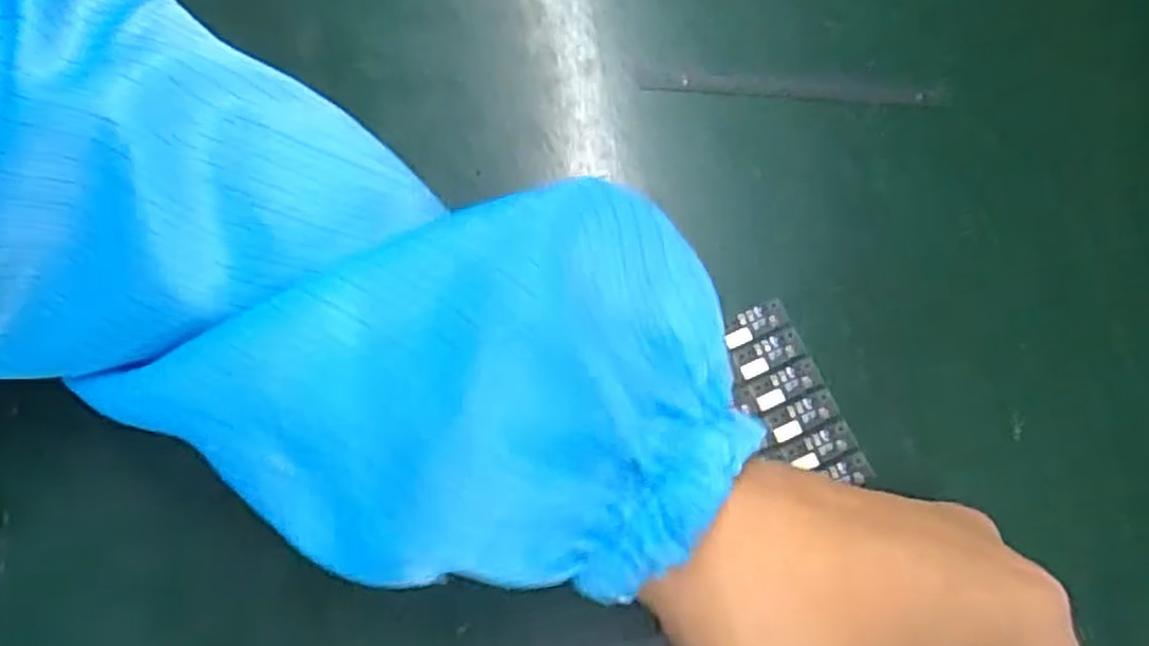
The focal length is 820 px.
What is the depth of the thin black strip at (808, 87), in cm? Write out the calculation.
Opposite edges: (635, 77), (945, 94)
Physical size ~ 10.1 cm
Size in the image = sqrt((945 - 635)**2 + (94 - 77)**2) = 310 px
Depth = focal length * physical size / size in the image = 820 * 10.1 / 310 = 26.7 cm
